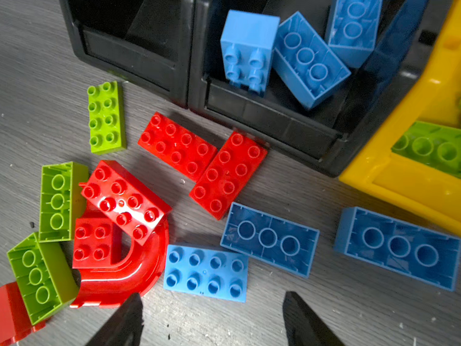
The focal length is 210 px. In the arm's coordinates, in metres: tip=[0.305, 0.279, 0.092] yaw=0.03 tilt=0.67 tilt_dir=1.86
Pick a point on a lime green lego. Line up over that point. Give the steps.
Lime green lego: pixel (43, 274)
Where the gripper would land: (230, 271)
Error right in the image ≈ -0.161 m
Error up in the image ≈ -0.005 m
Image right, in the arm's axes = (cos(yaw), sin(yaw)) = (cos(0.03), sin(0.03)) = (1.000, 0.030)
Image up, in the arm's axes = (-sin(yaw), cos(yaw)) = (-0.030, 1.000)
Move = error right * image right + error up * image up = -0.161 * (1.000, 0.030) + (-0.005) * (-0.030, 1.000) = (-0.161, -0.010) m
Goal = tip + move = (0.305, 0.279) + (-0.161, -0.010) = (0.144, 0.269) m
Length of the move = sqrt((-0.161)^2 + (-0.010)^2) = 0.161 m
Lined up before the move (within 0.02 m)? 0.161 >= 0.02, so no
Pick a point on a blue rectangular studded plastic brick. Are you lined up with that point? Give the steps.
Blue rectangular studded plastic brick: pixel (407, 248)
Where the gripper would land: (230, 271)
Error right in the image ≈ 0.117 m
Error up in the image ≈ 0.017 m
Image right, in the arm's axes = (cos(yaw), sin(yaw)) = (cos(0.03), sin(0.03)) = (1.000, 0.030)
Image up, in the arm's axes = (-sin(yaw), cos(yaw)) = (-0.030, 1.000)
Move = error right * image right + error up * image up = 0.117 * (1.000, 0.030) + 0.017 * (-0.030, 1.000) = (0.116, 0.021) m
Goal = tip + move = (0.305, 0.279) + (0.116, 0.021) = (0.421, 0.300) m
Length of the move = sqrt(0.116^2 + 0.021^2) = 0.118 m
Lined up (within 0.02 m)? 0.118 >= 0.02, so no
